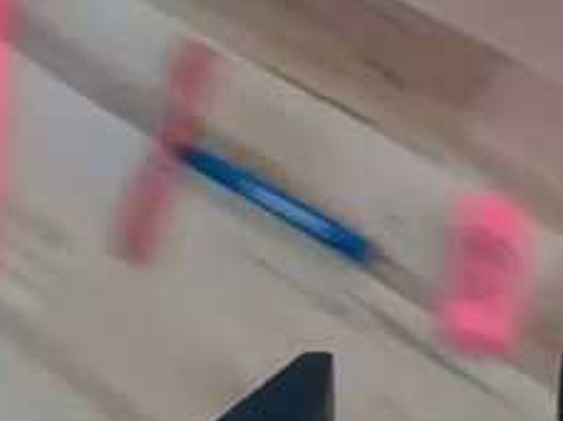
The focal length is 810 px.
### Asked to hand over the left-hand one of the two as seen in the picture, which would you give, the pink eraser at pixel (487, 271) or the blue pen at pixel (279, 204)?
the blue pen

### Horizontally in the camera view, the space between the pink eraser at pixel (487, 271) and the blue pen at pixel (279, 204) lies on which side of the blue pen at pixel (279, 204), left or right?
right

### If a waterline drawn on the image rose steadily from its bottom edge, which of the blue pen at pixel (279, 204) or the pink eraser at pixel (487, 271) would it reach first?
the pink eraser

